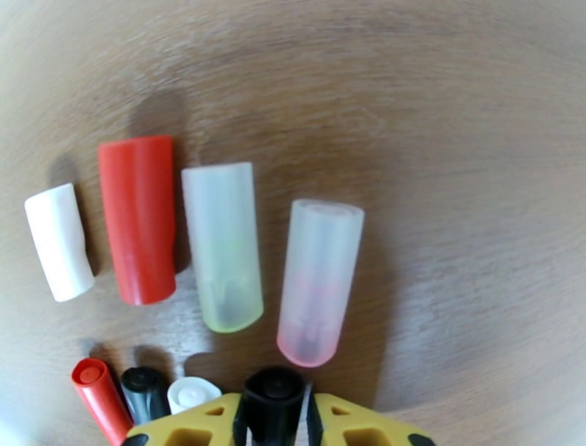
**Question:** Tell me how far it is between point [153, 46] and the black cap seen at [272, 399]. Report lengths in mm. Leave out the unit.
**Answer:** 100

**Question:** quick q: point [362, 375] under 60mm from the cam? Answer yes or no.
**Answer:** No

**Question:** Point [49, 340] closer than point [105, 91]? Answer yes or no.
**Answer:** No

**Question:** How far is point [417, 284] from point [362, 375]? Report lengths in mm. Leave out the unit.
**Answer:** 34

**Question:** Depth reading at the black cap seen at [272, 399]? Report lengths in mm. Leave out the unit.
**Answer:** 77

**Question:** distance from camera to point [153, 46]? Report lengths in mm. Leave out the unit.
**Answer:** 62

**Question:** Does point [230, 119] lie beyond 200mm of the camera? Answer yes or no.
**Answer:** No

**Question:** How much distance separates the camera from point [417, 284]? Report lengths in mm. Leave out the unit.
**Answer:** 77

